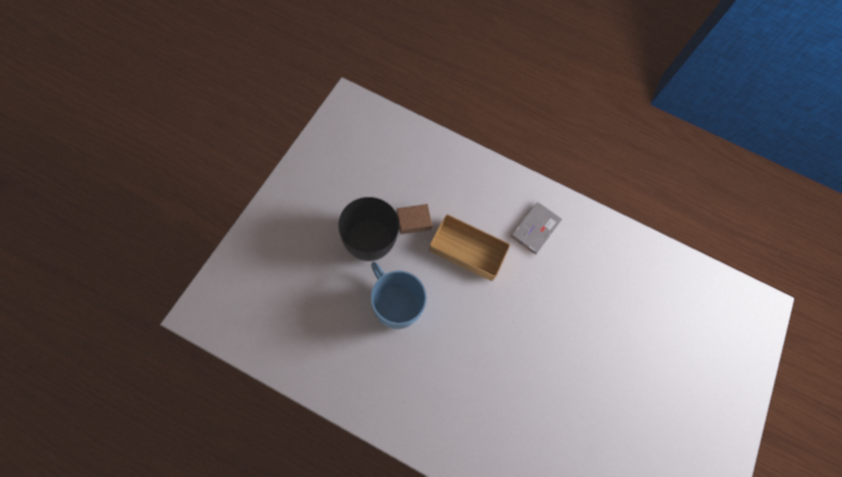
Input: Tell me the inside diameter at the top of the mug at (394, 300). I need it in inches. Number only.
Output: 3.5
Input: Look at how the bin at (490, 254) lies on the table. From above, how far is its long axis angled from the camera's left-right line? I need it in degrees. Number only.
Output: 26
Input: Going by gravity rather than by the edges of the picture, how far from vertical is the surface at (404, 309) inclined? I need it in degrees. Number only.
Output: 90
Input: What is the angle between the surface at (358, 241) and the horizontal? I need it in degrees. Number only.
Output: 0
